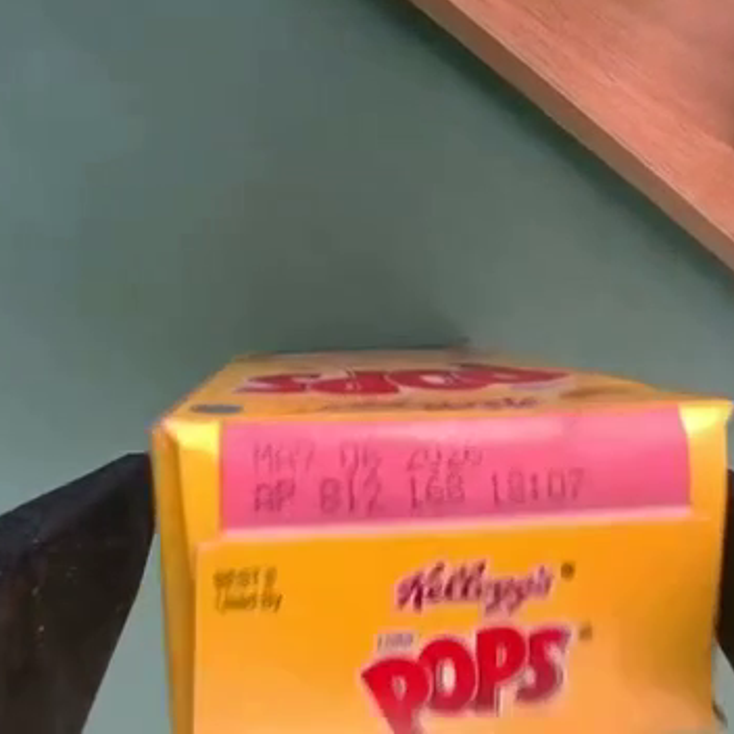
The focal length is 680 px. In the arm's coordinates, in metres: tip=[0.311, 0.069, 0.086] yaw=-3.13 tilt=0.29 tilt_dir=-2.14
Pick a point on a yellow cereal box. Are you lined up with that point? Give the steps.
Yellow cereal box: pixel (443, 507)
Spot straight below the gripper: (412, 483)
Offset right in the image ≈ -0.006 m (as if seen from straight overhead; perspective puts the point's pixel right of the landing spot)
Offset up in the image ≈ 0.008 m (as if seen from straight overhead; perspective puts the point's pixel below the landing spot)
Image right, in the arm's axes = (cos(yaw), sin(yaw)) = (cos(-3.13), sin(-3.13)) = (-1.000, -0.012)
Image up, in the arm's axes = (-sin(yaw), cos(yaw)) = (0.012, -1.000)
Move = offset right · image right + offset up · image up = -0.006 · (-1.000, -0.012) + 0.008 · (0.012, -1.000) = (0.006, -0.008) m
Goal = tip + move = (0.311, 0.069) + (0.006, -0.008) = (0.317, 0.061) m
Distance to move = √(0.006² + (-0.008)²) = 0.010 m
Lined up (within 0.02 m)? 0.010 < 0.02, so yes
